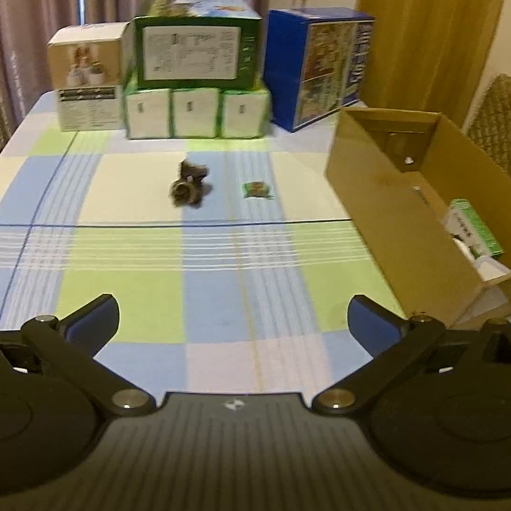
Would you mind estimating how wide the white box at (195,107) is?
The real-world width of the white box at (195,107) is close to 7.9 centimeters.

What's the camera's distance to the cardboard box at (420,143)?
Seen from the camera, the cardboard box at (420,143) lies at a depth of 56.3 centimeters.

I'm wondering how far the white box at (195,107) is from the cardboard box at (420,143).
The distance from the cardboard box at (420,143) to the white box at (195,107) is 40.6 centimeters.

